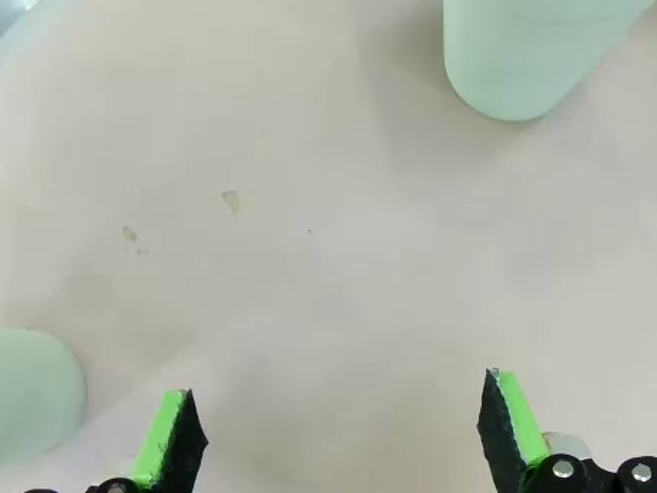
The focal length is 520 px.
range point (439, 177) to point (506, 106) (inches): 2
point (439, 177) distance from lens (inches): 10
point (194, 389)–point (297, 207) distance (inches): 4
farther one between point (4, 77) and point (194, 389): point (4, 77)
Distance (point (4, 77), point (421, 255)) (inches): 12
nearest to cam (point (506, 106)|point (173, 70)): point (506, 106)
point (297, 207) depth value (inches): 10
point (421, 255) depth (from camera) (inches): 10
